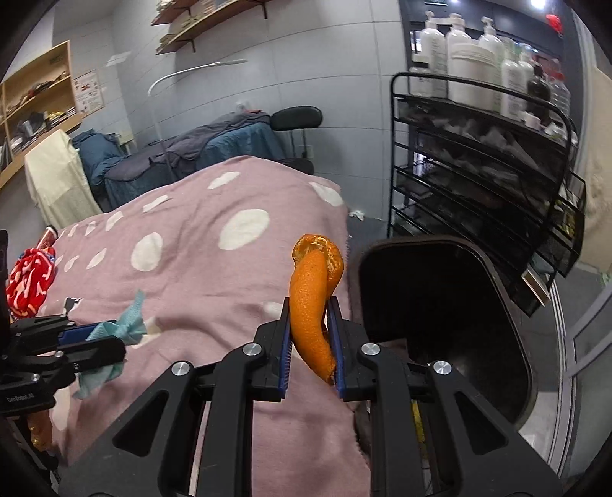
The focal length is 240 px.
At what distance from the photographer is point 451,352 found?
1.120 ft

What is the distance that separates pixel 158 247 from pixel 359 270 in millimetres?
313

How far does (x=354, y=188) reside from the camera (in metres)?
1.376

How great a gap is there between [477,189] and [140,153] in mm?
2384

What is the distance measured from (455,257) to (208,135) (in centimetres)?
104.3

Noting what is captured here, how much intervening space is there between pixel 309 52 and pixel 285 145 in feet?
1.938

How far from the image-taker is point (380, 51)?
784 millimetres

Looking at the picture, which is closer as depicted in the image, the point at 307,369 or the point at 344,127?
the point at 307,369

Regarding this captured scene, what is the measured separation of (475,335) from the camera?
0.888 feet

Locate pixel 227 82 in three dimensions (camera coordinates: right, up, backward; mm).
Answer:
(-560, 1115, -1231)

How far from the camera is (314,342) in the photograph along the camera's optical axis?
0.284 ft

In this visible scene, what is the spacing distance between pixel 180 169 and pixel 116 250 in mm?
673

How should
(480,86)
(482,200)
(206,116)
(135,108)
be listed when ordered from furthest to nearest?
(135,108), (206,116), (482,200), (480,86)

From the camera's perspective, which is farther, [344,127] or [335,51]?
[344,127]

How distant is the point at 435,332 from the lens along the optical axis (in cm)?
40.8

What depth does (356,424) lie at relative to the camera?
0.156 m

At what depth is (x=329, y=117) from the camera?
1149 mm

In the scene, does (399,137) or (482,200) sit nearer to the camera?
(482,200)

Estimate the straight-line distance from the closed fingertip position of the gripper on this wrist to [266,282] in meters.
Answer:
0.094

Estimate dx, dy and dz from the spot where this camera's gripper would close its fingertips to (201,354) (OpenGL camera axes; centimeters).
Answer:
(-8.6, -4.7, -2.7)

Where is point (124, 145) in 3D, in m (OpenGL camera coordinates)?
(-2.239, 1.230, -1.972)

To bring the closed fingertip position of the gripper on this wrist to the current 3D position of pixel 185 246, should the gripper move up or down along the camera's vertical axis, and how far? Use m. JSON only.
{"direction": "up", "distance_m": 0.038}

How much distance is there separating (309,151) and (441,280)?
120.2 cm

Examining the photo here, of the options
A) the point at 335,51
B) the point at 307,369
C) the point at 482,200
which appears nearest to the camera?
the point at 307,369

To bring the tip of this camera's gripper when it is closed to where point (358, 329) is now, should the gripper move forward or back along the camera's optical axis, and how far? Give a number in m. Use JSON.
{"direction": "back", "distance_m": 0.037}

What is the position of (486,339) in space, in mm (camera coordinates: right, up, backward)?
(246, -129, -242)

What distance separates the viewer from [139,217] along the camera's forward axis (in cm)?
41.5
